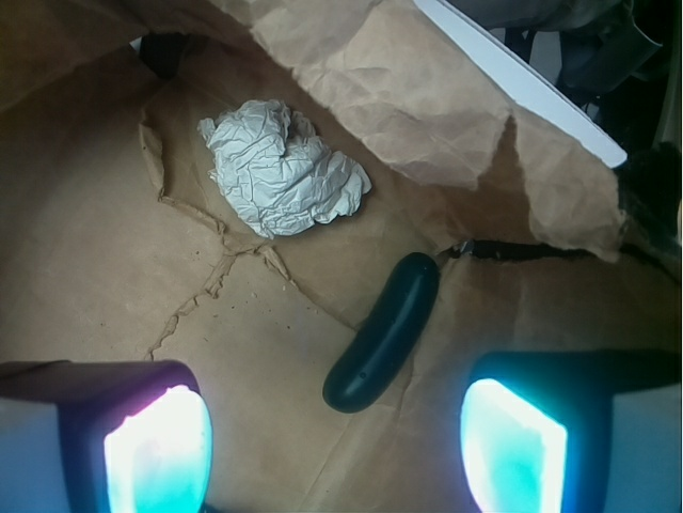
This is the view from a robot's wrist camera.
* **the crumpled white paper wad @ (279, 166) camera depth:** 0.121 metres
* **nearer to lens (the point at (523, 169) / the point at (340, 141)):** the point at (523, 169)
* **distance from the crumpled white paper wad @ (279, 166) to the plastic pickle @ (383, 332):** 0.077 metres
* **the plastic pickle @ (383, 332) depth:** 0.143 metres
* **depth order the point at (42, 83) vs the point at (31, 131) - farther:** the point at (31, 131)
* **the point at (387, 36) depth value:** 0.066 metres
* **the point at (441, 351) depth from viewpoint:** 0.157 metres
